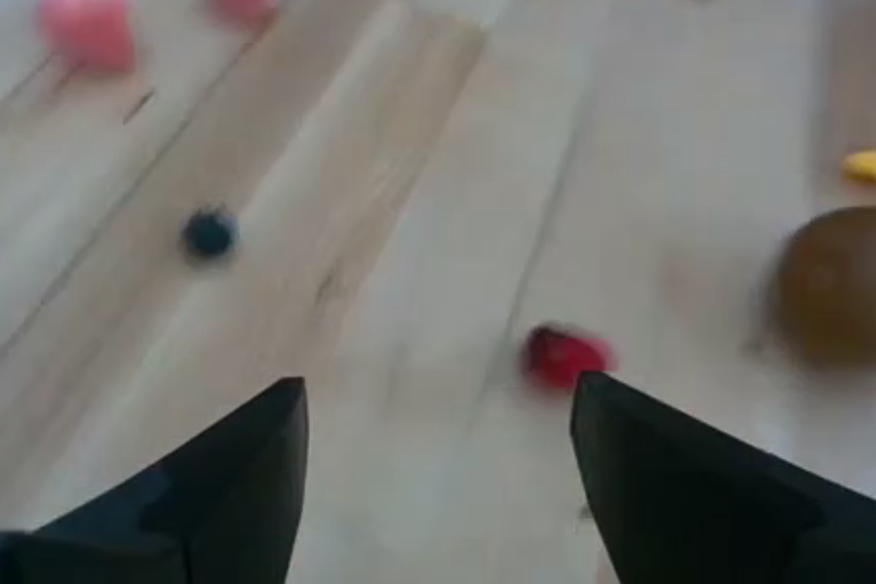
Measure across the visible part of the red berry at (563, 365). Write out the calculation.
Actual span ≈ 1.7 cm
Edge pixels: (556, 388), (575, 332)
Apparent span = √((575 − 556)² + (388 − 332)²) = 59 px
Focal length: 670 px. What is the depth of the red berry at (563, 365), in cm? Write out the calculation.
Depth = focal length × actual span / apparent span = 670 × 1.7 / 59 = 19.3 cm
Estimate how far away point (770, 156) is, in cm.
26.3
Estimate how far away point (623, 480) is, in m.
0.087
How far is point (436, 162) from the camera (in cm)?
23.1
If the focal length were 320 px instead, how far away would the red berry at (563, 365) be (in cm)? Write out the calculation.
Depth = focal length × actual span / apparent span = 320 × 1.7 / 59 = 9.2 cm
